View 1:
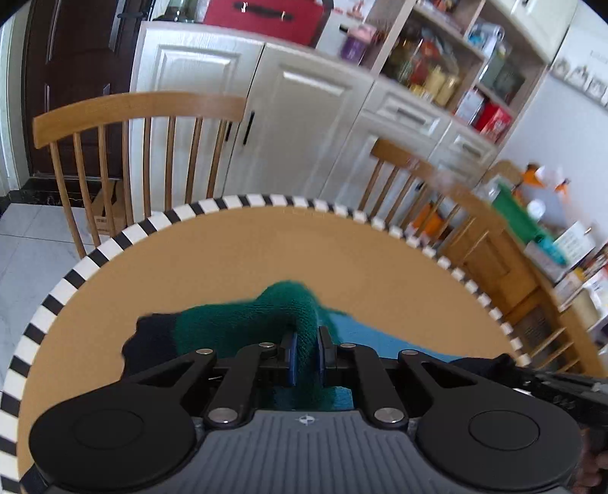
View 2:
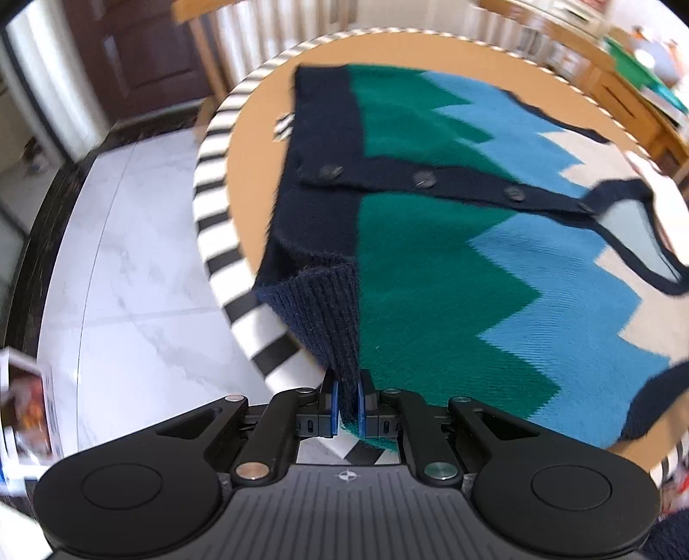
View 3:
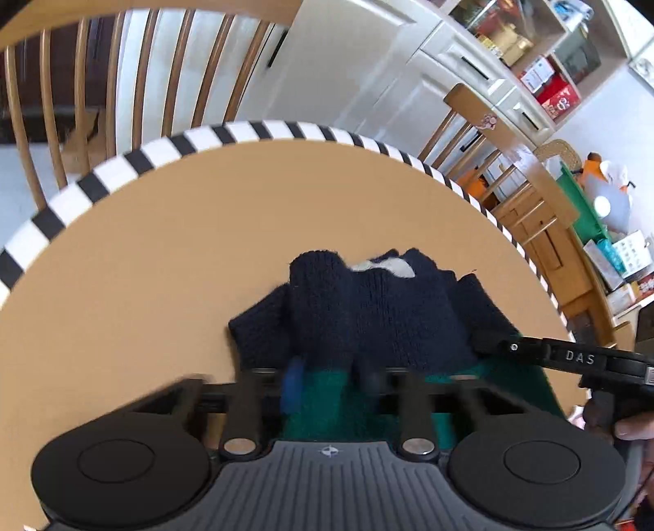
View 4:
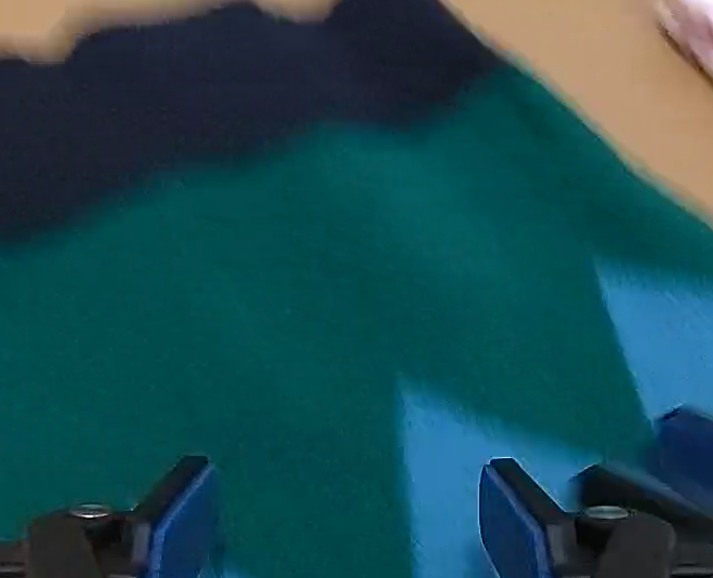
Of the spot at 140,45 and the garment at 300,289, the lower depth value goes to the garment at 300,289.
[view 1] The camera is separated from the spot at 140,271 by 32.0 cm.
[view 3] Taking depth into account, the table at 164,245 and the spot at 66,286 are 7.4 cm apart.
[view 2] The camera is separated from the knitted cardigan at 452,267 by 23.9 cm.
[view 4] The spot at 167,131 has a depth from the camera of 29.7 cm.
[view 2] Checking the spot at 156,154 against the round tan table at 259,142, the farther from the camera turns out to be the spot at 156,154.
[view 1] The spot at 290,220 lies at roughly 49.5 cm from the camera.
